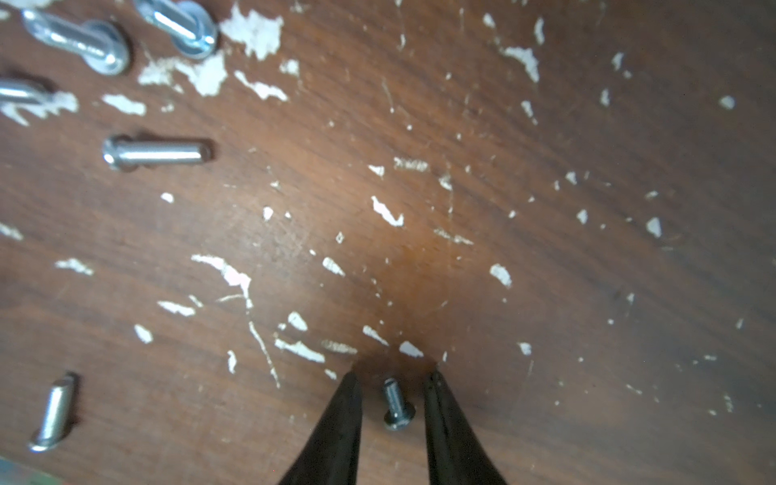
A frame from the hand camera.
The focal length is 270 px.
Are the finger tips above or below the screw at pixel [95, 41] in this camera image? below
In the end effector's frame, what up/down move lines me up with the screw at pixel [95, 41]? 0.098 m up
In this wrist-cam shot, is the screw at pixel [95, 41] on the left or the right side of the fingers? left
